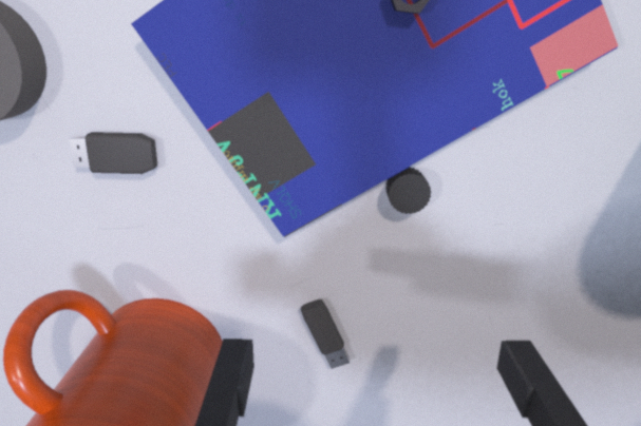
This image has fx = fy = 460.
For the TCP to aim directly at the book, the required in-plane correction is 0.1 centimeters to the left and 9.1 centimeters up.
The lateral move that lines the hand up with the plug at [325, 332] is 1.7 centimeters to the left.
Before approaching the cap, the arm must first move 2.3 centimeters to the right and 3.3 centimeters up.
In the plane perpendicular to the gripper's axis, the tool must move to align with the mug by 11.0 centimeters to the left and 3.7 centimeters down.
